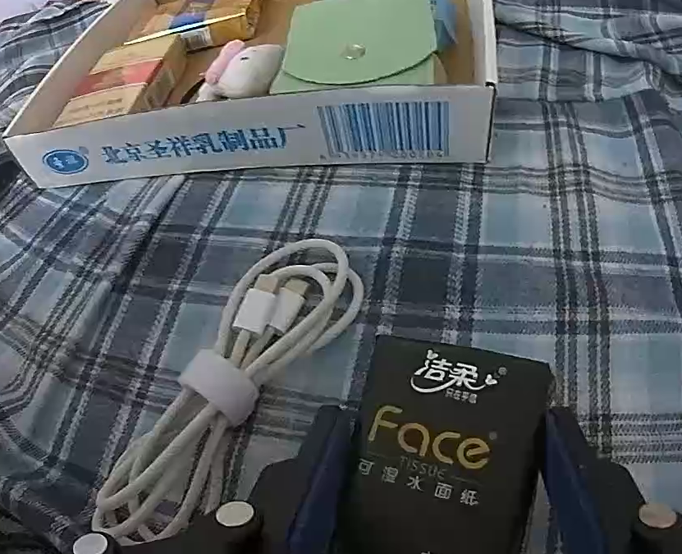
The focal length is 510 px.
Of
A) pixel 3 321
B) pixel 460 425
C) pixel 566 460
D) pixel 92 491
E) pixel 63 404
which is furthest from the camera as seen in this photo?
pixel 3 321

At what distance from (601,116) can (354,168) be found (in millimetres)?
114

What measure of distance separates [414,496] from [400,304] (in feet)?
0.225

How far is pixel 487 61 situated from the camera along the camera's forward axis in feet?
0.552

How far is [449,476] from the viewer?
4.08 inches

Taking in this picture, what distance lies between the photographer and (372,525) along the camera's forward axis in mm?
102

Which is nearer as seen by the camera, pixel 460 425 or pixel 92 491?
pixel 460 425

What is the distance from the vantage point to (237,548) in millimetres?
71

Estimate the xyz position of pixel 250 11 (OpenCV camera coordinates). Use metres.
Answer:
(-0.063, -0.163, 0.281)

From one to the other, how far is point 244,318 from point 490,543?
0.094 metres

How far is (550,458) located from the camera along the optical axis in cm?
9.8

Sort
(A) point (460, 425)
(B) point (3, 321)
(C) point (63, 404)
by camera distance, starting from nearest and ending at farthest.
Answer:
(A) point (460, 425), (C) point (63, 404), (B) point (3, 321)

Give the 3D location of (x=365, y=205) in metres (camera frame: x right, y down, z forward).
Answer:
(0.009, -0.027, 0.190)

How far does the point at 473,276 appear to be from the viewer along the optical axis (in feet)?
0.523

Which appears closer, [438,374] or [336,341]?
[438,374]

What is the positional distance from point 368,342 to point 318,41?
0.465ft

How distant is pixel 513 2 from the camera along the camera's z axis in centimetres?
27.3

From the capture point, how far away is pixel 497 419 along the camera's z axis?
0.356ft

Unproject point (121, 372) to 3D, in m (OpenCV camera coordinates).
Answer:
(-0.079, 0.032, 0.164)

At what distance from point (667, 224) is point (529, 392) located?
10.1 centimetres

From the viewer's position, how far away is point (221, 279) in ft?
0.590

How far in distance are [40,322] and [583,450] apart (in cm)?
20.1

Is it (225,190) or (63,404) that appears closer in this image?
(63,404)
